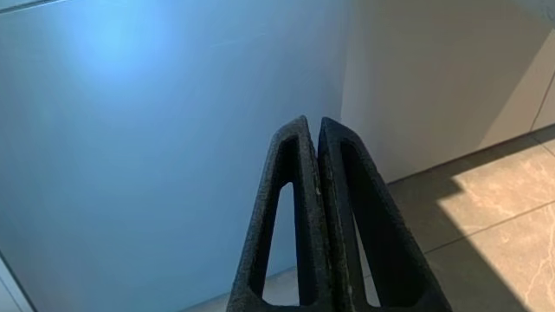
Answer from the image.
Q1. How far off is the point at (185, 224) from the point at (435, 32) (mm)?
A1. 590

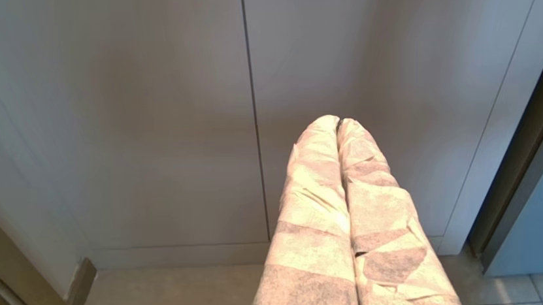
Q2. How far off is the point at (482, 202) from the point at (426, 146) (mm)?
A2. 268

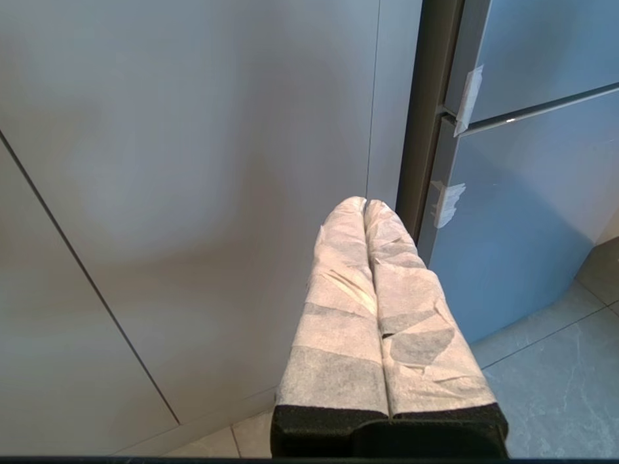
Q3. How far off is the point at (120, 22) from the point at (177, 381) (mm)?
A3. 695

